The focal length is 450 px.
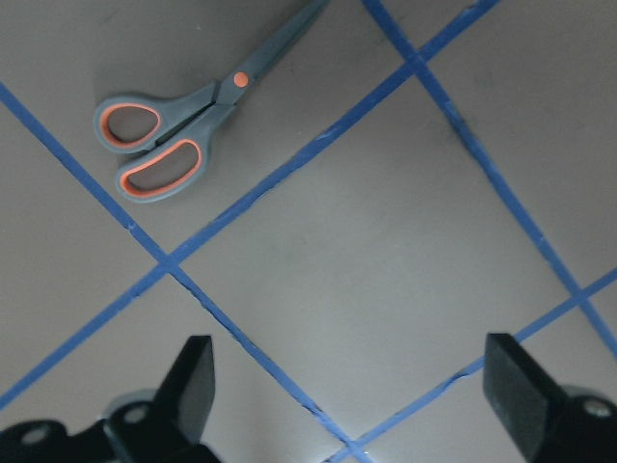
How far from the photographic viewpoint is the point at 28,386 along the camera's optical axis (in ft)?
1.16

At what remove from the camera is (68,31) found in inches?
11.56

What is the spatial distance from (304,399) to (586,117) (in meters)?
0.30

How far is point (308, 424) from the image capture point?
0.37m

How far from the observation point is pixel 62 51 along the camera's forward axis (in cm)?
29.7

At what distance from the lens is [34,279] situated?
334 millimetres

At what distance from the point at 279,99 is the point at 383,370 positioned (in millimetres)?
225

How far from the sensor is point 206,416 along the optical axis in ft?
0.41

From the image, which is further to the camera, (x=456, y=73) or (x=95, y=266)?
(x=95, y=266)

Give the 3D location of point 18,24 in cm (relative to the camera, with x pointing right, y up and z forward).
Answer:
(-19.2, 13.5, 28.9)

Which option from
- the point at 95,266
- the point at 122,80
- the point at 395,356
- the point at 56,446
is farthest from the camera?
the point at 395,356

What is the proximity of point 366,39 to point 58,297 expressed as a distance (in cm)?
29.4

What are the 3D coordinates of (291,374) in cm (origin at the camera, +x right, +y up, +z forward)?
(-1.7, -11.6, 35.9)

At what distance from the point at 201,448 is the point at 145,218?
10.33 inches

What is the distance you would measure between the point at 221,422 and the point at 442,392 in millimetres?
185

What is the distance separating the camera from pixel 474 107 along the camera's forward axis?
1.033 feet

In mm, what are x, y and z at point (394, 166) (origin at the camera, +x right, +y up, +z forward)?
(59, 46, 322)

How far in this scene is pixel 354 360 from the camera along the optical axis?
357 mm

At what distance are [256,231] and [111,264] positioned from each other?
111 mm

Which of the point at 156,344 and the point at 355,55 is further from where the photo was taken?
the point at 156,344

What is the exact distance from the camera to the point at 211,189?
12.74 inches

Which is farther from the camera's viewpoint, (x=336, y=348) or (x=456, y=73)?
(x=336, y=348)

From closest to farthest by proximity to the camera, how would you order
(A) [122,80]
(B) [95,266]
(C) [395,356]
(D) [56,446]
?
(D) [56,446] < (A) [122,80] < (B) [95,266] < (C) [395,356]
